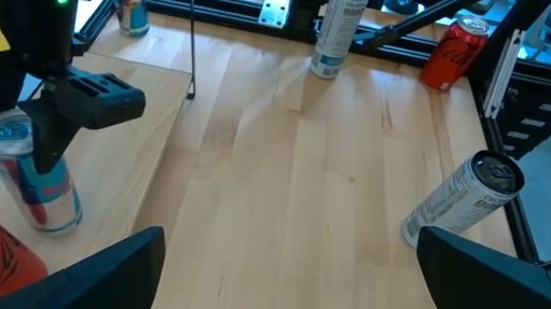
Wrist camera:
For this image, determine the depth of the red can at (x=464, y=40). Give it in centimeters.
57.3
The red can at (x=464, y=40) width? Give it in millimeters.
63
